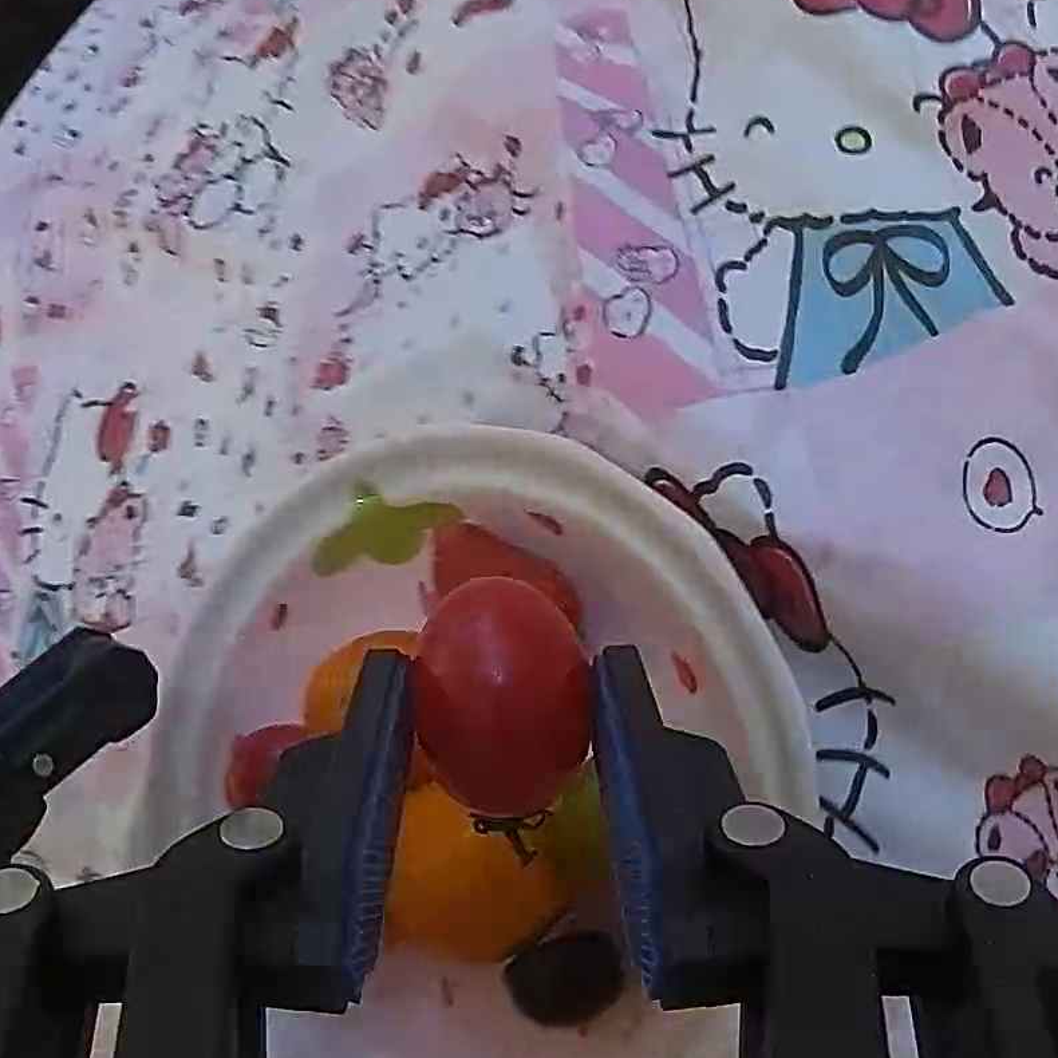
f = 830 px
Determine the length of the red tomato @ 501,670. Give it in metres. Answer: 0.035
Report the depth value at the red tomato @ 501,670. Give it in metres. Answer: 0.109
width of the red tomato @ 501,670 (metres)? Answer: 0.025
